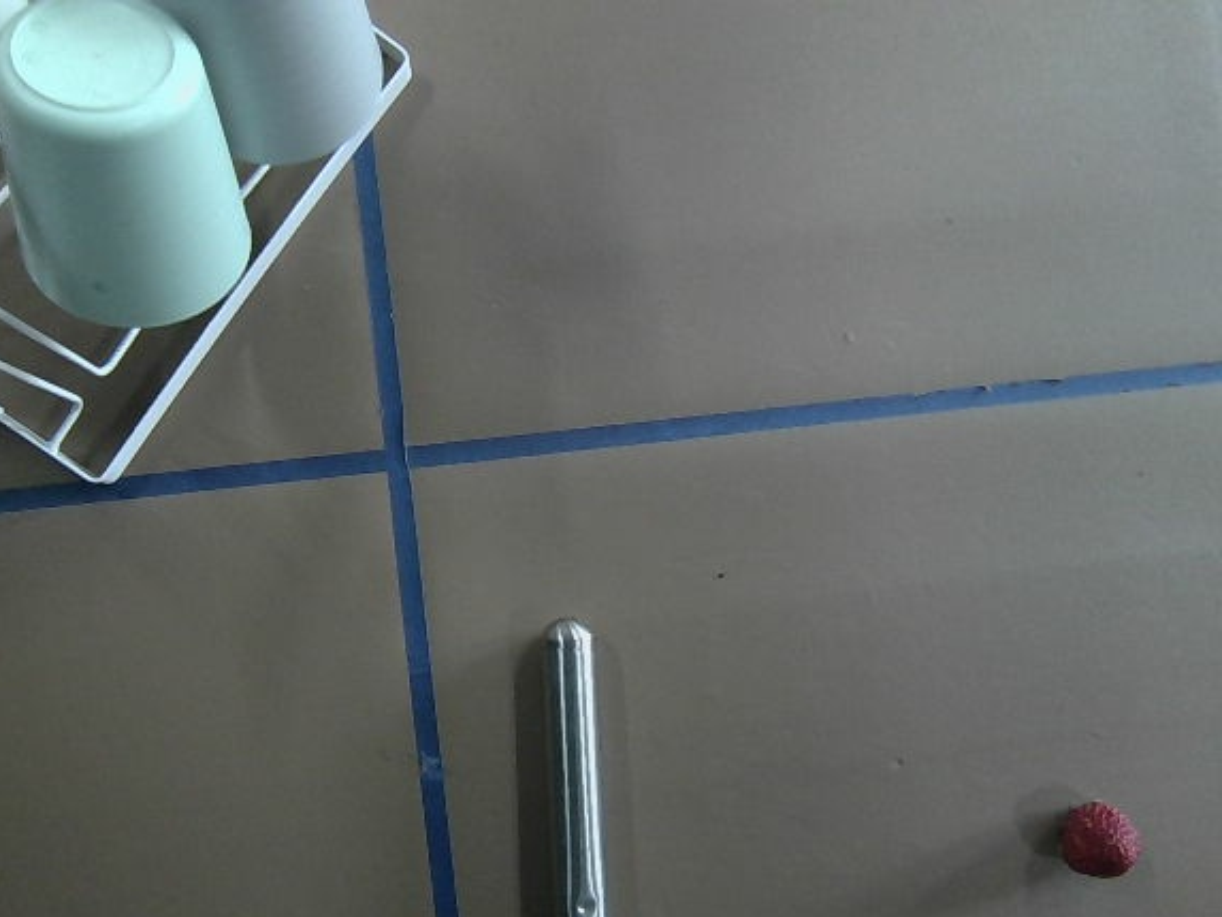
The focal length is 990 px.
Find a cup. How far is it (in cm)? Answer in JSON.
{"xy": [135, 229], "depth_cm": 30.6}
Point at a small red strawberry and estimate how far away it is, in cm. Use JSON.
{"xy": [1101, 843], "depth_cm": 41.8}
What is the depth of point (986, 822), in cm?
44.1
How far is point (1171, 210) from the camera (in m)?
0.454
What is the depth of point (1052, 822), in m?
0.442
